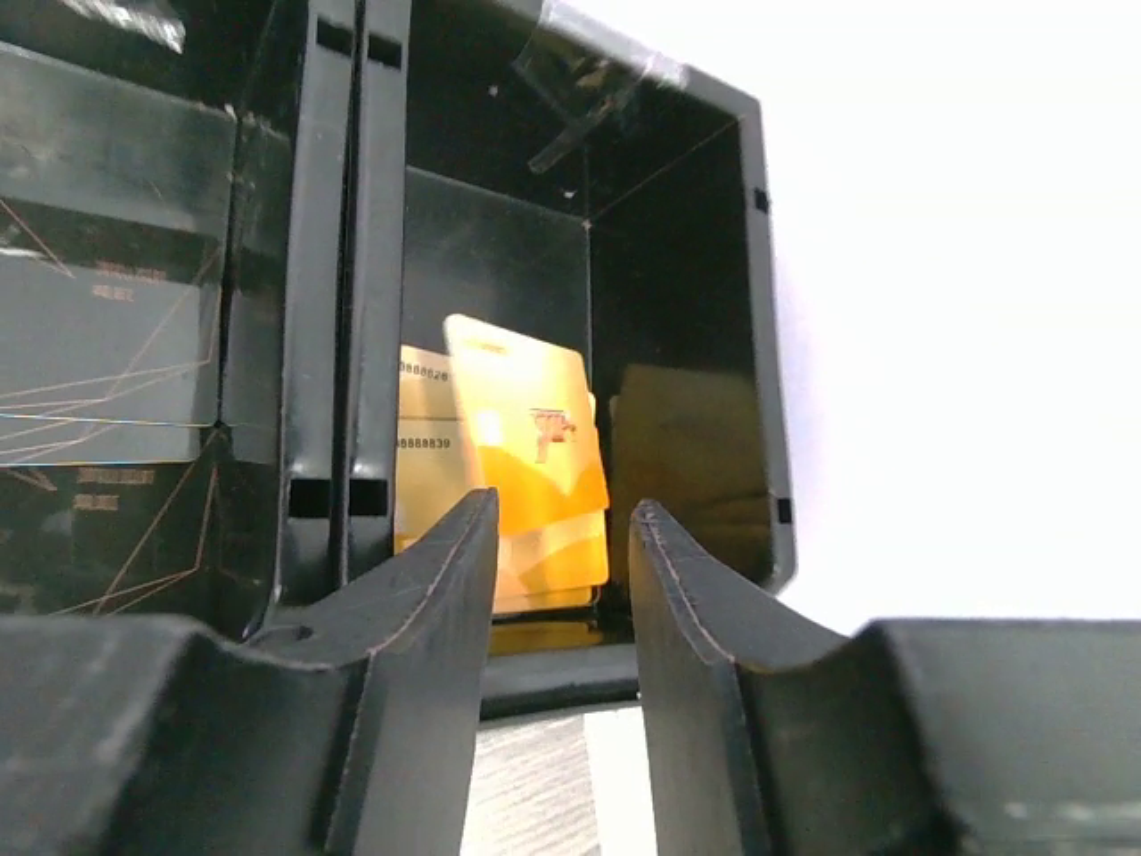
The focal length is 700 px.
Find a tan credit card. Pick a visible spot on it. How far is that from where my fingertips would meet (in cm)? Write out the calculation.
Where the fingertips would meet: pixel (559, 511), depth ~ 14.9 cm
Tan credit card: pixel (521, 384), depth ~ 22.6 cm
Forward = object depth - fingertip depth = 22.6 - 14.9 = 7.7 cm
Right of the fingertips ~ -1.4 cm
Down from the fingertips ~ -3.2 cm
Distance = sqrt(forward**2 + right**2 + down**2) = sqrt(7.7**2 + (-1.4)**2 + (-3.2)**2) = 8.5 cm
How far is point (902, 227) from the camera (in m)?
0.406
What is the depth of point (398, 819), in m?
0.076
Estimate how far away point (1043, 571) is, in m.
0.434
